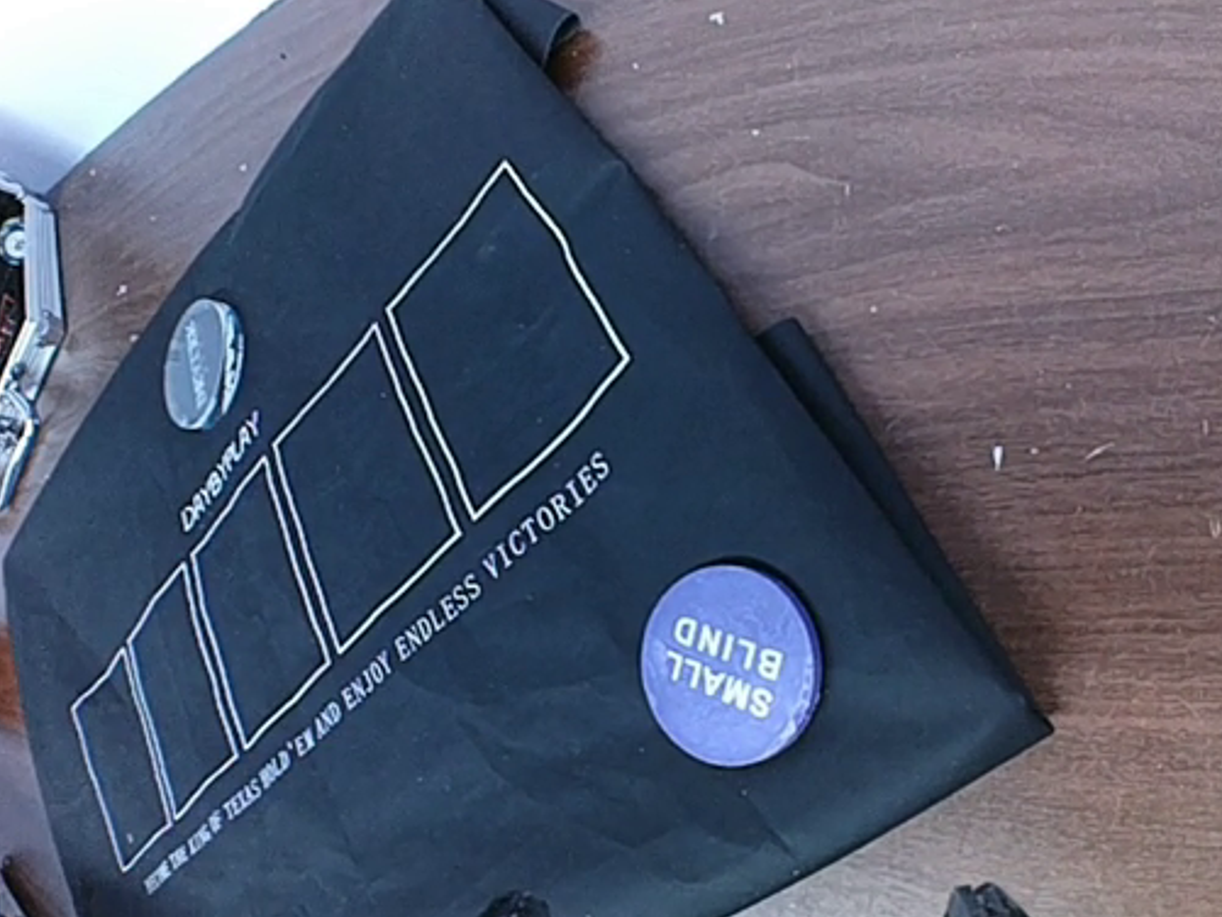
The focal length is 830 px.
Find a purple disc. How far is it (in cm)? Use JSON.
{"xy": [730, 652], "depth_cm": 18.7}
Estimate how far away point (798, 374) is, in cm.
20.0
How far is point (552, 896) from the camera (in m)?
0.203
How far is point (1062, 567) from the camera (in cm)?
17.4
